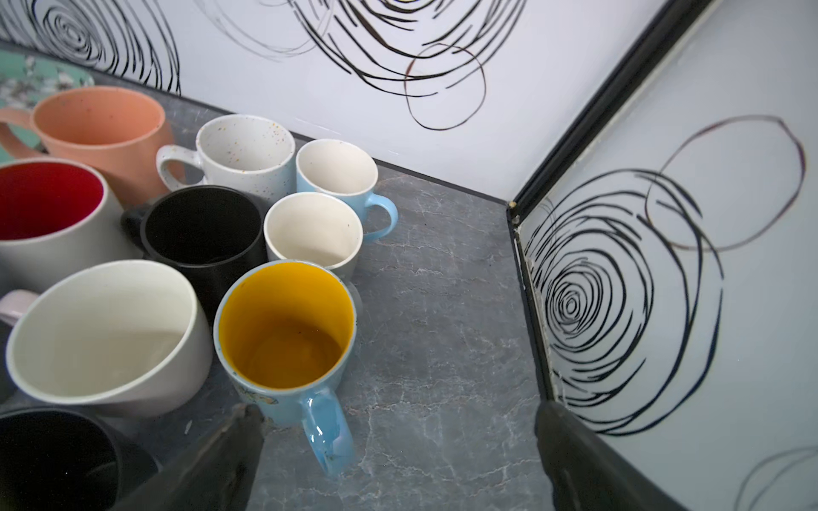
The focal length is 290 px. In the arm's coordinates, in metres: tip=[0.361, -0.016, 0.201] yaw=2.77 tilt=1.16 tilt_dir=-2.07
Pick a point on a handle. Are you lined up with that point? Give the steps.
Handle: at (325, 423)
Going straight down, the gripper lands at: (349, 454)
Error right in the image ≈ -0.016 m
Error up in the image ≈ 0.013 m
Image right, in the arm's axes = (cos(yaw), sin(yaw)) = (cos(2.77), sin(2.77)) = (-0.932, 0.363)
Image up, in the arm's axes = (-sin(yaw), cos(yaw)) = (-0.363, -0.932)
Move = error right × image right + error up × image up = -0.016 × (-0.932, 0.363) + 0.013 × (-0.363, -0.932) = (0.010, -0.018) m
Target = tip + move = (0.361, -0.016) + (0.010, -0.018) = (0.371, -0.034) m
Length of the move = √(0.010² + (-0.018)²) = 0.021 m
Lined up (within 0.02 m)? 0.021 ≥ 0.02, so no
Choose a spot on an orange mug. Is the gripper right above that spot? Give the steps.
Orange mug: at (100, 126)
Going straight down, the gripper lands at: (349, 454)
Error right in the image ≈ -0.271 m
Error up in the image ≈ 0.255 m
Image right, in the arm's axes = (cos(yaw), sin(yaw)) = (cos(2.77), sin(2.77)) = (-0.932, 0.363)
Image up, in the arm's axes = (-sin(yaw), cos(yaw)) = (-0.363, -0.932)
Move = error right × image right + error up × image up = -0.271 × (-0.932, 0.363) + 0.255 × (-0.363, -0.932) = (0.160, -0.336) m
Target = tip + move = (0.361, -0.016) + (0.160, -0.336) = (0.521, -0.352) m
Length of the move = √(0.160² + (-0.336)²) = 0.372 m
Lined up (within 0.02 m)? 0.372 ≥ 0.02, so no
